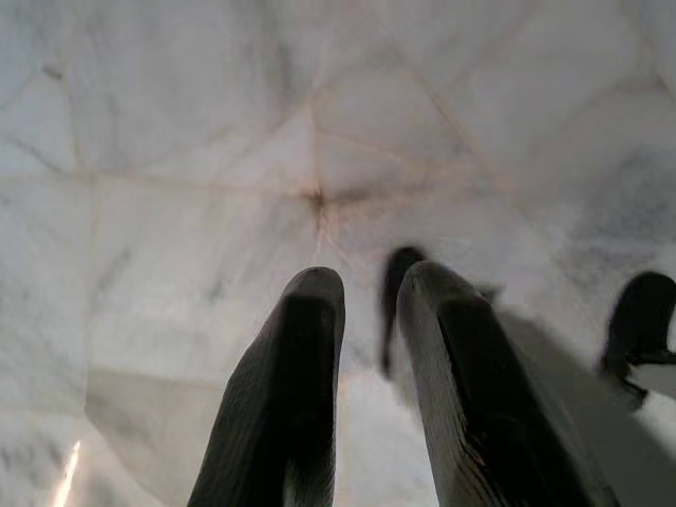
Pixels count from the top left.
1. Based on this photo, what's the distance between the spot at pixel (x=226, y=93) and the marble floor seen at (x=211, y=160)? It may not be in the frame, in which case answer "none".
Close to 10.2 cm.
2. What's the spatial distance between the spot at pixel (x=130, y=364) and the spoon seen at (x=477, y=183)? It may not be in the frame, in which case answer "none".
none
